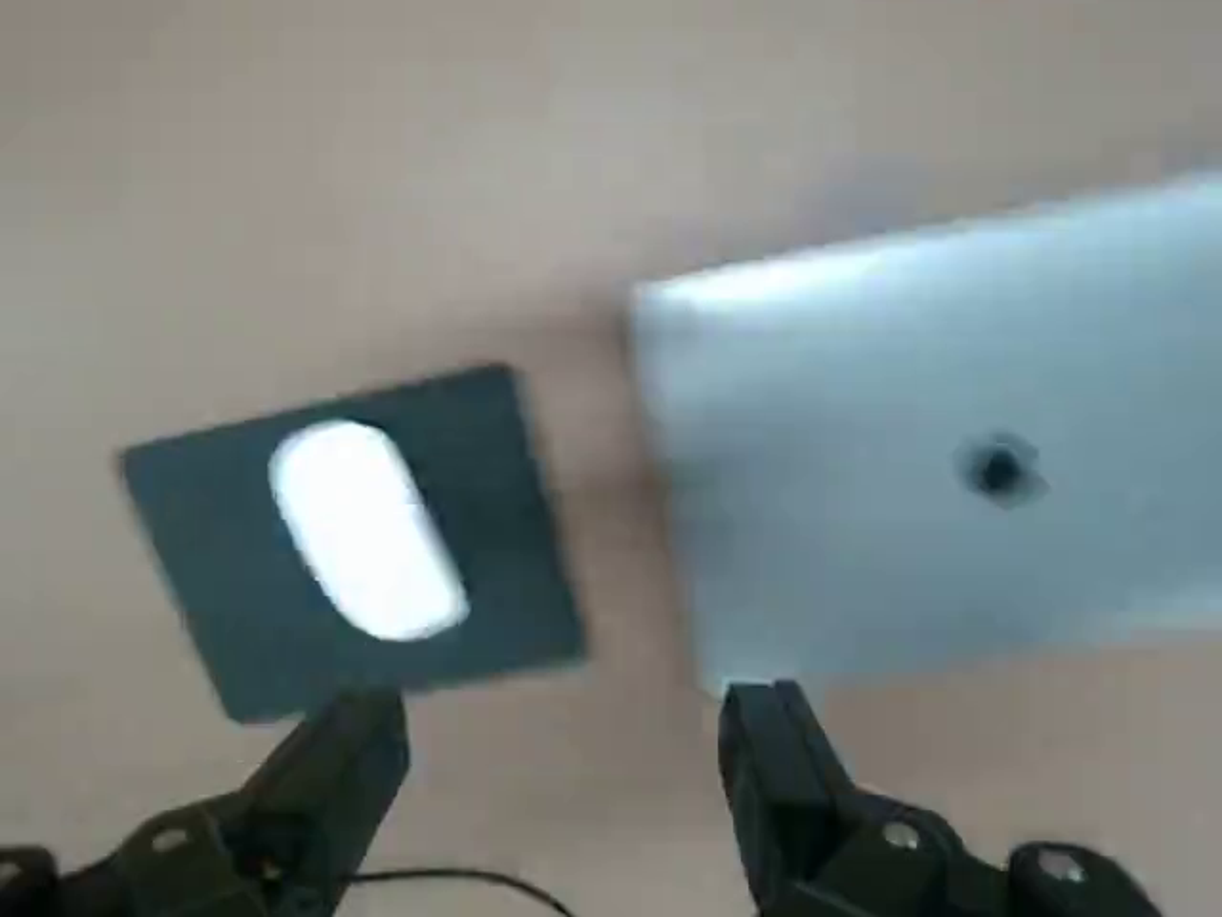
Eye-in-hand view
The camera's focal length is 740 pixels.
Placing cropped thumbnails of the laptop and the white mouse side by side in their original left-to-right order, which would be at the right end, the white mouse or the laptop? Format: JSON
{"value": "the laptop"}
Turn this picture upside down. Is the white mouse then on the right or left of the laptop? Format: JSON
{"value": "right"}
